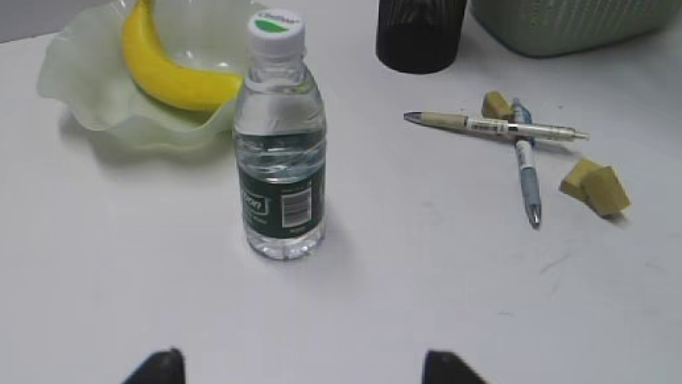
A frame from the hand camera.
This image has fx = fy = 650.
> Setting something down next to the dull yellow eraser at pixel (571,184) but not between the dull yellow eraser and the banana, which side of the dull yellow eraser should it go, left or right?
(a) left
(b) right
b
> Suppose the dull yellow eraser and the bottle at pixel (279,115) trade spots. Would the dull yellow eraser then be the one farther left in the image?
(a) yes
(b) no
a
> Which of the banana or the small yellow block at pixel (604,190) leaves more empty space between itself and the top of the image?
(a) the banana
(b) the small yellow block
b
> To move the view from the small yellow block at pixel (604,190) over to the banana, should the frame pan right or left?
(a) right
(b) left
b
